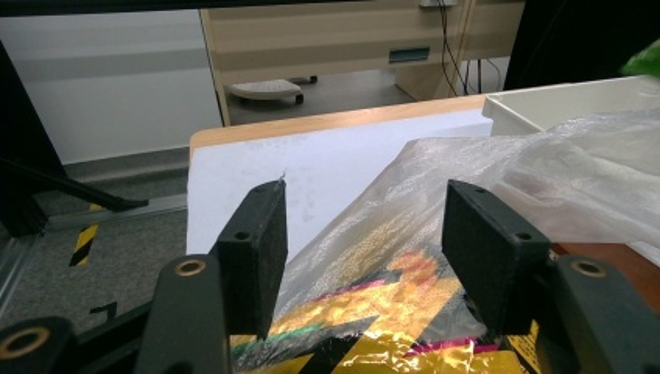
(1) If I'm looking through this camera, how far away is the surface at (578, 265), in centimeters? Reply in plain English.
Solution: The depth is 6.6 cm.
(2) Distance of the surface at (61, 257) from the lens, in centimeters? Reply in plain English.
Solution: Maybe 110.1 cm.
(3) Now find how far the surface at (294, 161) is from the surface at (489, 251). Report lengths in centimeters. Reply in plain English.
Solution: My estimate is 37.5 cm.
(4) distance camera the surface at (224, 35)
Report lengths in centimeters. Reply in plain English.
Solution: Looks like 132.4 cm.
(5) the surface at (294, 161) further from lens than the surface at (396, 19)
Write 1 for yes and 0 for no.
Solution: 0
